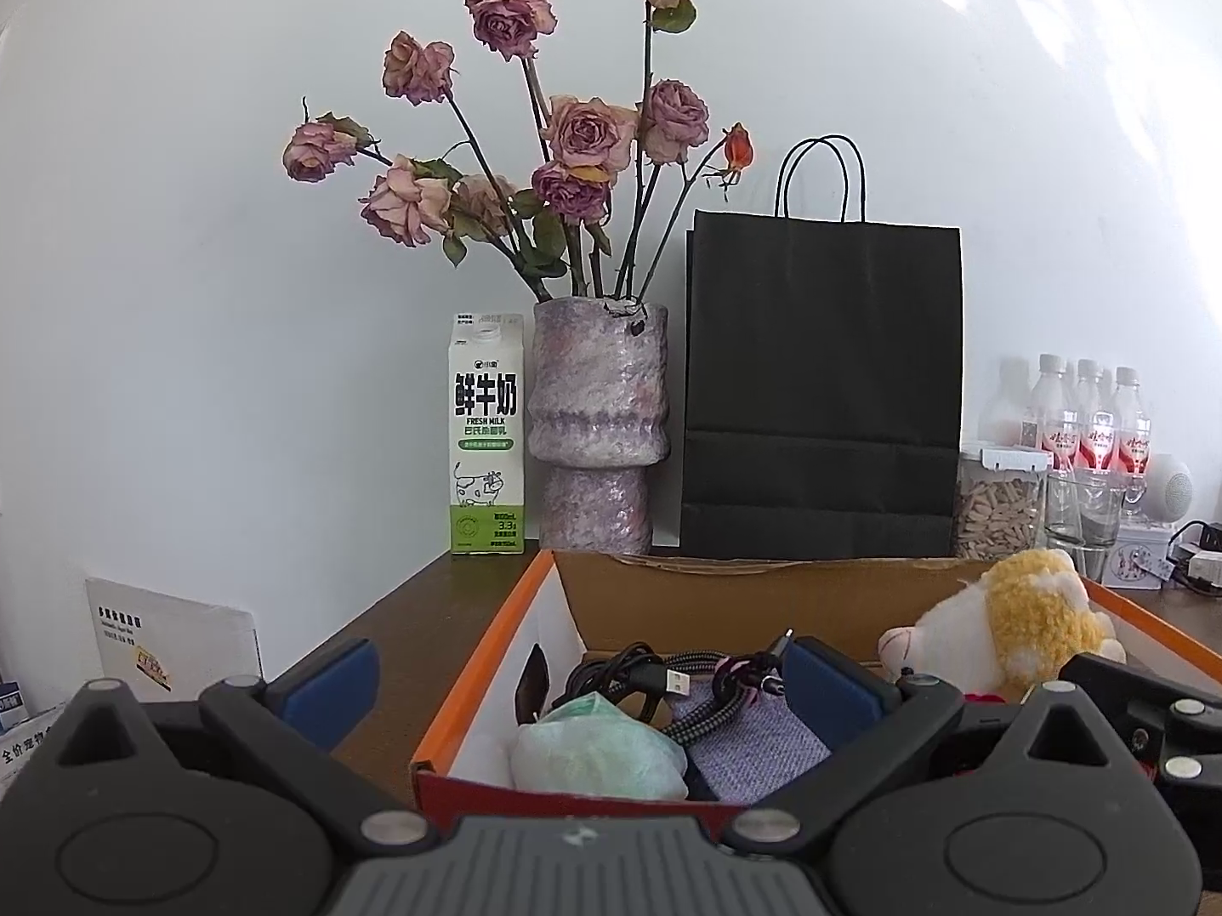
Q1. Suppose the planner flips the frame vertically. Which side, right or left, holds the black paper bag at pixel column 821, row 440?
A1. right

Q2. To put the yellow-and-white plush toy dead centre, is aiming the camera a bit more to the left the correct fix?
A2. no

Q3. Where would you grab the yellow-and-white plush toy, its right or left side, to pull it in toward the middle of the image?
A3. left

